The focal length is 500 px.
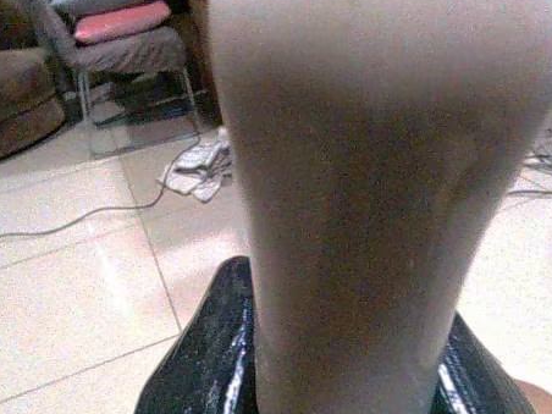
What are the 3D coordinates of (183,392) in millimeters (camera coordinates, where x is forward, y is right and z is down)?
(57, -11, 22)

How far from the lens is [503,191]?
0.064 m

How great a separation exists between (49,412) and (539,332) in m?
0.946

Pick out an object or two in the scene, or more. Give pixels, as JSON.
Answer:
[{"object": "handles", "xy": [368, 225]}]

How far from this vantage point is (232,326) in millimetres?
63

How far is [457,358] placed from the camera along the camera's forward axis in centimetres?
6.0

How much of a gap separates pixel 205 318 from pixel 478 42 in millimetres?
48

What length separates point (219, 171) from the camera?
1.556 meters

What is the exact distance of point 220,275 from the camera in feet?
0.265

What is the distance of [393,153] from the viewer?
58 millimetres

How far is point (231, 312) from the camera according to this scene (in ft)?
0.214

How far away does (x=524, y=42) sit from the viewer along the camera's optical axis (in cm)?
5.8

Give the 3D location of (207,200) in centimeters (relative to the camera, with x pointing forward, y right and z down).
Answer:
(147.2, -20.5, -1.6)

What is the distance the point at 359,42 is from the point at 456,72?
0.011 m
